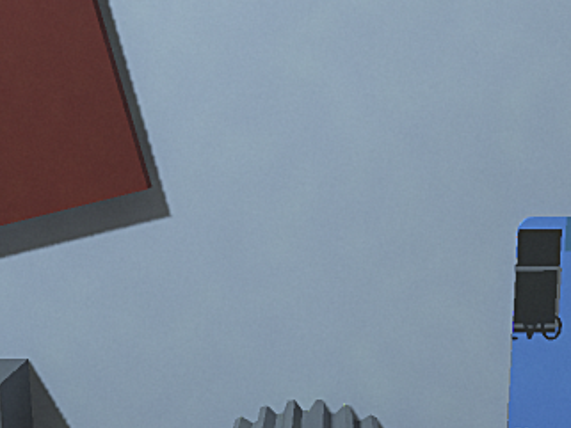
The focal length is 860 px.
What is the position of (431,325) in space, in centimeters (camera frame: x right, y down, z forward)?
(3.2, 2.4, 18.5)

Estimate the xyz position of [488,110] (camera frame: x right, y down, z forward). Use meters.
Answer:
(0.042, -0.021, 0.178)

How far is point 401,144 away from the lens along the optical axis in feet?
0.589

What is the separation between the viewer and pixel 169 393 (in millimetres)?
190

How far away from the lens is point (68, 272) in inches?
7.35

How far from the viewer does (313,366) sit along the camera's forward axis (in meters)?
0.187

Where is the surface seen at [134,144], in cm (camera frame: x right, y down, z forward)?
(-3.0, -1.4, 17.8)

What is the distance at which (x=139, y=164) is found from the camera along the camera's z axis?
7.02 inches

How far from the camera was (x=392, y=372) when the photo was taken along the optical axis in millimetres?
186

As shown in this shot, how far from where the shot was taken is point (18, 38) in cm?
17.6

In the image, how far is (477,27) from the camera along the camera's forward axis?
0.577ft

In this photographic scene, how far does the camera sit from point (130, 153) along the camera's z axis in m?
0.178
